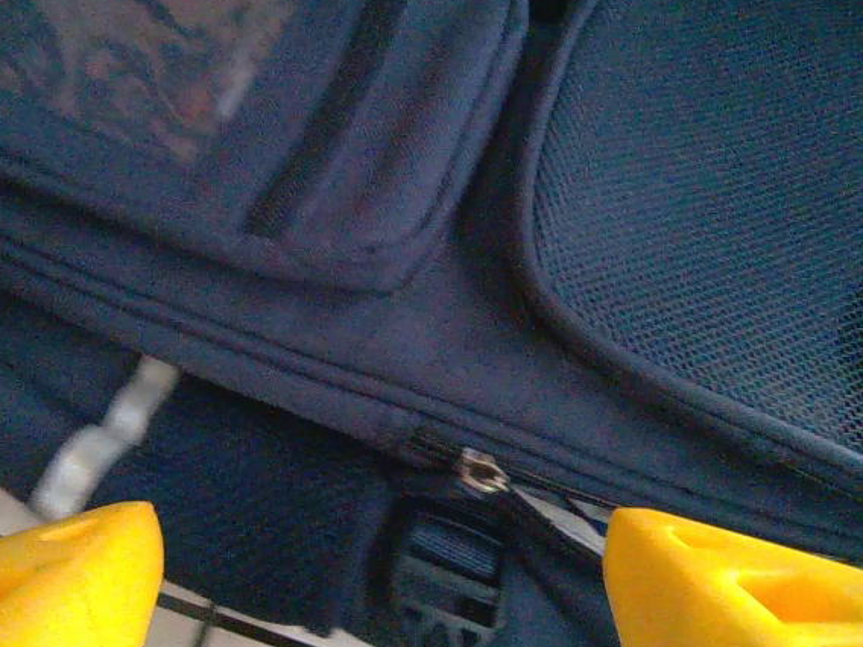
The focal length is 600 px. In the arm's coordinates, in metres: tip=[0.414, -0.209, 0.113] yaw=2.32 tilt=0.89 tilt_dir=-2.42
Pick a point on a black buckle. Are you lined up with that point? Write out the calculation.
Black buckle: at (445, 588)
Spot straight below the gripper: (372, 559)
Gap right in the image ~ 0.019 m
Gap up in the image ~ -0.006 m
Image right, in the arm's axes = (cos(yaw), sin(yaw)) = (cos(2.32), sin(2.32)) = (-0.681, 0.732)
Image up, in the arm's axes = (-sin(yaw), cos(yaw)) = (-0.732, -0.681)
Move = gap right * image right + gap up * image up = 0.019 * (-0.681, 0.732) + (-0.006) * (-0.732, -0.681) = (-0.009, 0.018) m
Goal = tip + move = (0.414, -0.209) + (-0.009, 0.018) = (0.405, -0.191) m
Length of the move = sqrt((-0.009)**2 + 0.018**2) = 0.02012 m
Lined up (within 0.02 m)? 0.02012 >= 0.02, so no
